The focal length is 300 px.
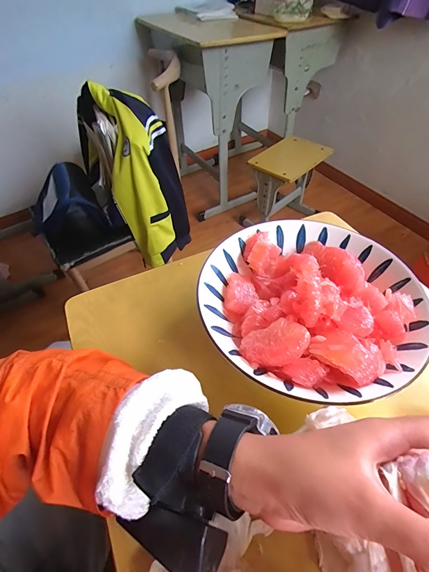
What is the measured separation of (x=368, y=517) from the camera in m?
0.14

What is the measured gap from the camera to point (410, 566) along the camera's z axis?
14.8cm

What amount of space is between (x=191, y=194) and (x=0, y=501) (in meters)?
1.61

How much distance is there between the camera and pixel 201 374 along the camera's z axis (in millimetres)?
301

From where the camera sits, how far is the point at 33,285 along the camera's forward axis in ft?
4.79

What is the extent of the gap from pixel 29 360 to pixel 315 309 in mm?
235

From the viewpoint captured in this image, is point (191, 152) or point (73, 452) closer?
point (73, 452)

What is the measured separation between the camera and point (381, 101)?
1542mm

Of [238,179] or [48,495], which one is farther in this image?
[238,179]

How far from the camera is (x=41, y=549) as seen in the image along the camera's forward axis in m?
0.38

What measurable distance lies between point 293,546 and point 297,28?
1533mm

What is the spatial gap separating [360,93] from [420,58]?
26.6 centimetres

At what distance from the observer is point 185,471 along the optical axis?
0.582ft

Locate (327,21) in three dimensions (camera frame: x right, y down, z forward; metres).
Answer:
(0.449, -1.052, 1.205)

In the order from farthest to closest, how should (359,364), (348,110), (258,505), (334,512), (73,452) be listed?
(348,110) → (359,364) → (73,452) → (258,505) → (334,512)

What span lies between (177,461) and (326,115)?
6.459 feet

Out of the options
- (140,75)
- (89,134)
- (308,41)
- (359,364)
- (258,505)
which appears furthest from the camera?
(140,75)

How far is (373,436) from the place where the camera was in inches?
6.70

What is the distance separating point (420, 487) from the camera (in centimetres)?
14.7

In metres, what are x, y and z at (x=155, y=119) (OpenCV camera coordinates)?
(-0.167, -0.474, 0.866)

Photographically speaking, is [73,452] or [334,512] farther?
[73,452]

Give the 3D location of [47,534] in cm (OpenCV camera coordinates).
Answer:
(-21.3, 31.7, 38.7)

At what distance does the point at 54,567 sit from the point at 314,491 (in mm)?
404
